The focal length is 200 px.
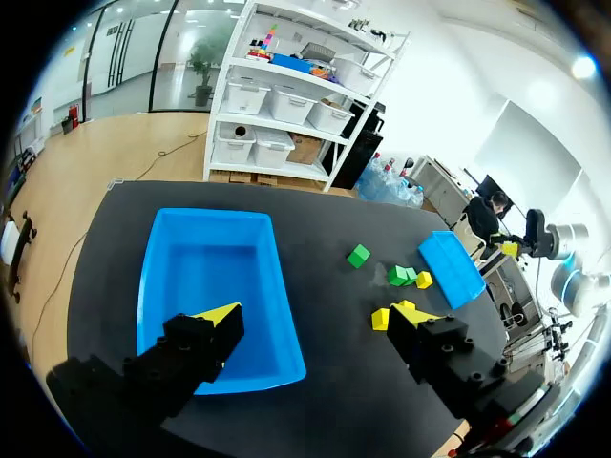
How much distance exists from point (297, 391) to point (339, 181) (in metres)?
1.92

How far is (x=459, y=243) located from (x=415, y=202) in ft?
4.64

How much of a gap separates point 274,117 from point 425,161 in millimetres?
2306

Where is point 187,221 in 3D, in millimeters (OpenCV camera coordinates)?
(-181, -16, 245)

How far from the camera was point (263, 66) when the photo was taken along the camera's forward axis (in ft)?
2.96

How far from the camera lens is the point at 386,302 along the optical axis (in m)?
0.36

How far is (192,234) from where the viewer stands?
26.5 centimetres

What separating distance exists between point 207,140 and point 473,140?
3.79 metres

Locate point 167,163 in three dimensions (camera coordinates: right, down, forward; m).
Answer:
(-1.252, -0.593, 1.298)

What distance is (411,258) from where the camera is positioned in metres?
0.50

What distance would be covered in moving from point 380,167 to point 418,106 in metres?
1.12

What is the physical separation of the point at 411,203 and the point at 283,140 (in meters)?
1.32

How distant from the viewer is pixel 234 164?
4.566ft

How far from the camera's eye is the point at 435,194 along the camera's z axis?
8.761 ft

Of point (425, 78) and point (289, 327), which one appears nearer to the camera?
point (289, 327)

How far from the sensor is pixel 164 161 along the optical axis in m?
1.29

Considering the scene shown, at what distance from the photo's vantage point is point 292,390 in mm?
200

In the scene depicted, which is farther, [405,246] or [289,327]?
[405,246]

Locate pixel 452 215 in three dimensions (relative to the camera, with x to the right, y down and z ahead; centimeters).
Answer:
(202.6, -26.6, 244.1)

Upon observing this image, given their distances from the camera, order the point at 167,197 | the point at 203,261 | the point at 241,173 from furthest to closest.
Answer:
the point at 241,173 → the point at 167,197 → the point at 203,261

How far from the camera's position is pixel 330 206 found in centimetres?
49.3

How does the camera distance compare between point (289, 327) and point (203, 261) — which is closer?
point (289, 327)

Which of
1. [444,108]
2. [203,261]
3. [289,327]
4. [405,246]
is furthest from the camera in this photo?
[444,108]
